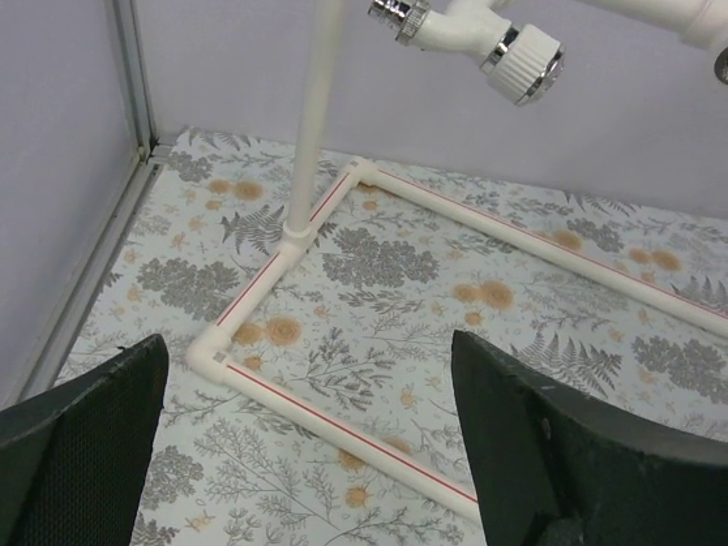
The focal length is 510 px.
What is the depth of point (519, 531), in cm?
10.1
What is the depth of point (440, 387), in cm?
55.9
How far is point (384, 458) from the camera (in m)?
0.483
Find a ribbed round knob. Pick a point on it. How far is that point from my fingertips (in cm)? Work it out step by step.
Where the fingertips would meet: pixel (311, 349), depth ≈ 14.9 cm
Ribbed round knob: pixel (526, 71), depth ≈ 26.9 cm
Forward = object depth − fingertip depth = 26.9 − 14.9 = 12.0 cm
Right of the fingertips ≈ 11.2 cm
Down from the fingertips ≈ -13.1 cm
Total distance = √(forward² + right² + down²) = √(12.0² + 11.2² + (-13.1)²) = 21.0 cm
